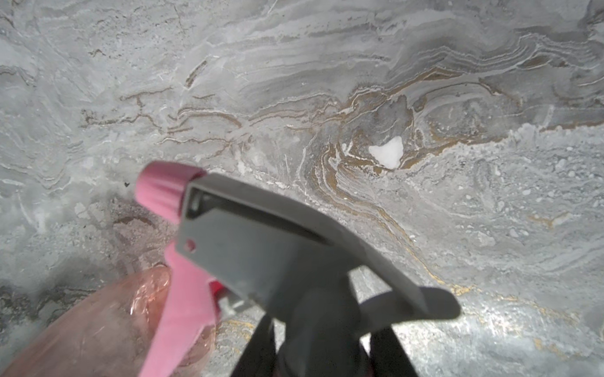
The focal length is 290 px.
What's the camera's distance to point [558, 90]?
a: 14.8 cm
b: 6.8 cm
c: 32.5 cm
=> a
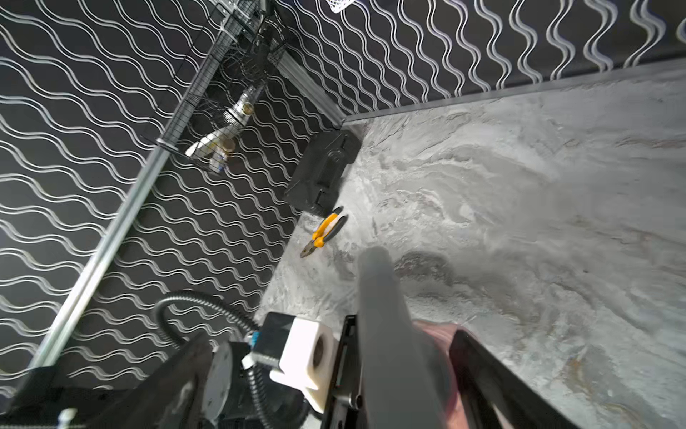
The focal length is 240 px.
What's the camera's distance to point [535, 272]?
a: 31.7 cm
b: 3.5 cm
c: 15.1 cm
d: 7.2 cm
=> a
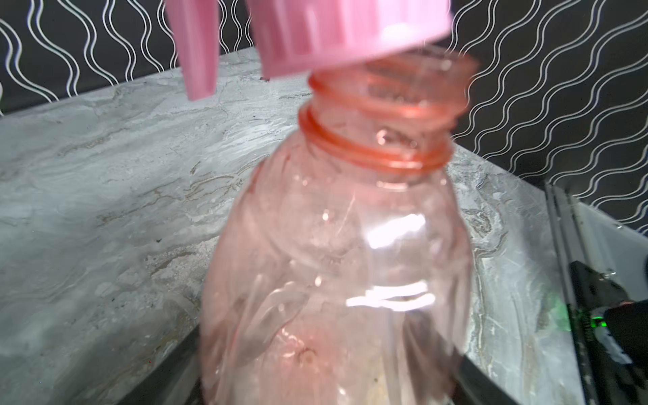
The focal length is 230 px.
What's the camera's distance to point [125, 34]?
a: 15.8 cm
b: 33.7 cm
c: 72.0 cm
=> b
